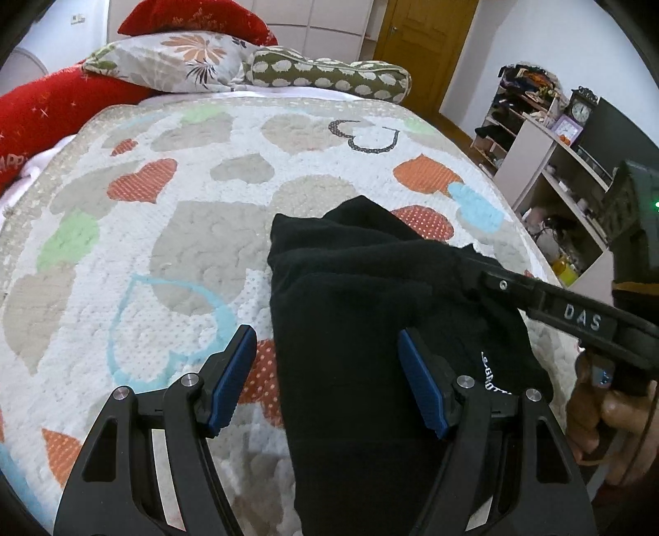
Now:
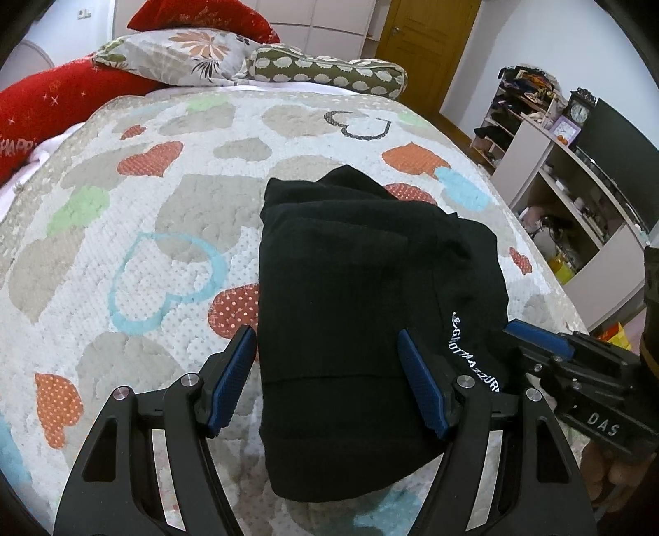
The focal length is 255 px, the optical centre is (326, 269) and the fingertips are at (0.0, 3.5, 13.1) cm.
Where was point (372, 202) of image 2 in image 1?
[390, 246]
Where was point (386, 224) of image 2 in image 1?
[407, 271]
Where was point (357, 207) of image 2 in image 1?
[374, 254]
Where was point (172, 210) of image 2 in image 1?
[168, 248]
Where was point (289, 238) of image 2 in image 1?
[302, 292]
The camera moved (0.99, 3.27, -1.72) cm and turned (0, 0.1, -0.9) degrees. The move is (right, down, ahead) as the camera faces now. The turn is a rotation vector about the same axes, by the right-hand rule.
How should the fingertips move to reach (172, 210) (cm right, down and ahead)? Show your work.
In image 1: (168, 248)
Lens distortion: too large to triangulate
Depth ≈ 19.0 cm
Right of the camera ≈ -13.5 cm
Down from the camera ≈ -5.2 cm
Offset = (right, down, depth) - fingertips = (-13.5, -5.2, 19.0) - (0.0, 3.5, 13.1) = (-13.5, -8.7, 5.9) cm
Between the fingers? no
